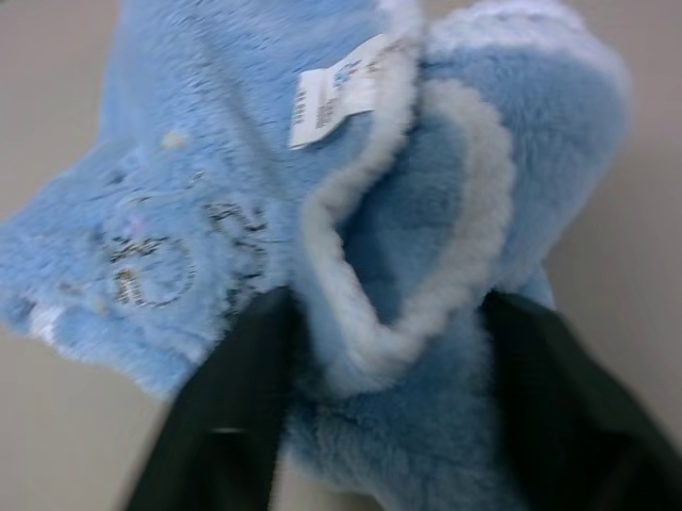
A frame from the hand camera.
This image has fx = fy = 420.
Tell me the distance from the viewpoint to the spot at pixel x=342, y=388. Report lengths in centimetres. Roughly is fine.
8 cm
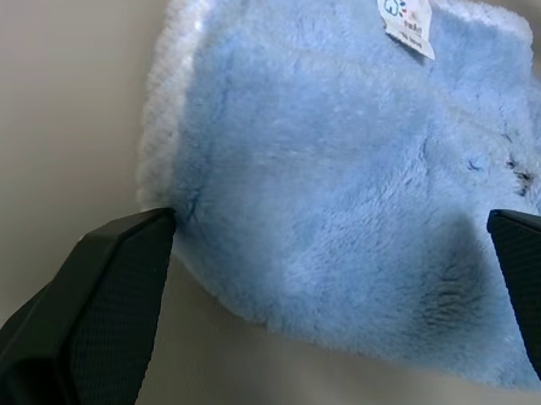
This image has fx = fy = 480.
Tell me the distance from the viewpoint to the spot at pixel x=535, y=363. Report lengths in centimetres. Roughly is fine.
9 cm
